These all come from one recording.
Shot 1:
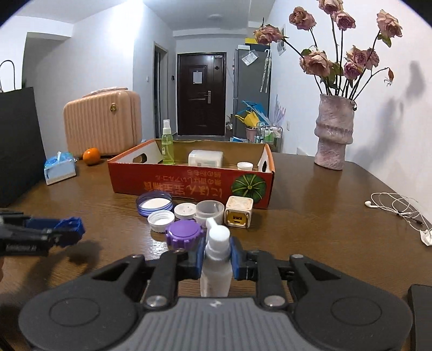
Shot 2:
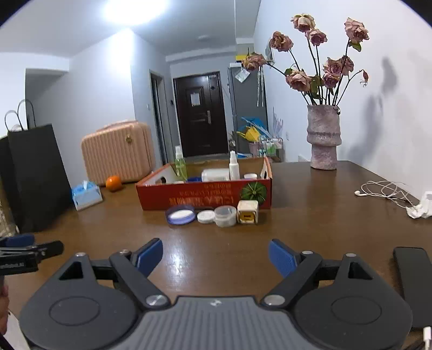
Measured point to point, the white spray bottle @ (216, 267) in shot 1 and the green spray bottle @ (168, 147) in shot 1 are 18.3 in apart.
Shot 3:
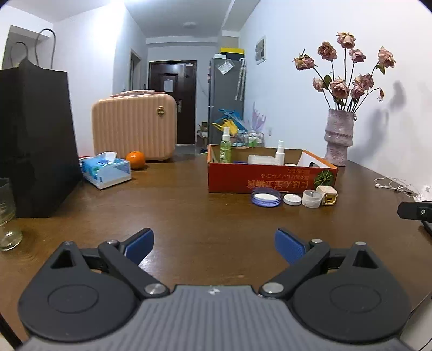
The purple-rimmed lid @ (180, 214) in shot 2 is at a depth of 17.4 in.
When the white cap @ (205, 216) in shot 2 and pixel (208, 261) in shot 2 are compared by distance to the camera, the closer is pixel (208, 261) in shot 2.
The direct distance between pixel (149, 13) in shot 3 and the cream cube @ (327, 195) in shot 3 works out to 150.4 in.
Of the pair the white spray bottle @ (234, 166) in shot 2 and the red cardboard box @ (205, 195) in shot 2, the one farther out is the white spray bottle.
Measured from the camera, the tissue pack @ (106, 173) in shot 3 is 17.6 in away.
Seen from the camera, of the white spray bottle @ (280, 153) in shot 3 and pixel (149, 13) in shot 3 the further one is pixel (149, 13) in shot 3.
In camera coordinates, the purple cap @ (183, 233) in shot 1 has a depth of 10.1 in.
